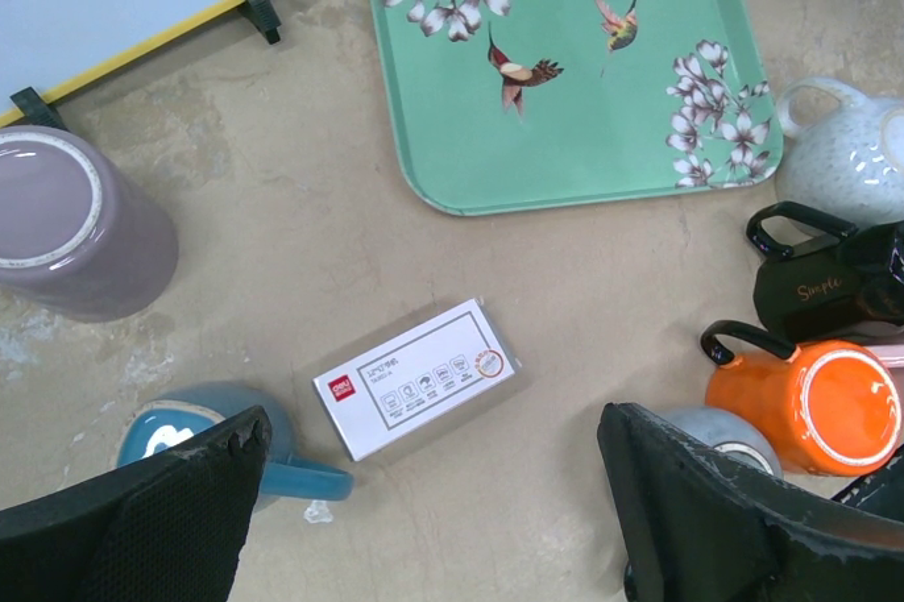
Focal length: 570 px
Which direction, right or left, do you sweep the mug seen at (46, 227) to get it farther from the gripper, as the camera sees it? left
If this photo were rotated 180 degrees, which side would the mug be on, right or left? right
